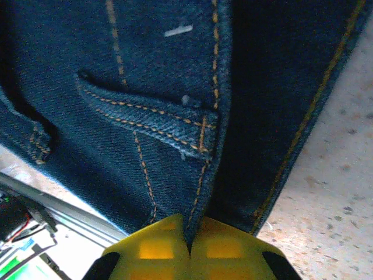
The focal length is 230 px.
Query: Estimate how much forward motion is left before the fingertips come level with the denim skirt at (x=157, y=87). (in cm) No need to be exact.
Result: 2 centimetres
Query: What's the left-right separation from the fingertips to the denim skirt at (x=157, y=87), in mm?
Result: Left 13 millimetres
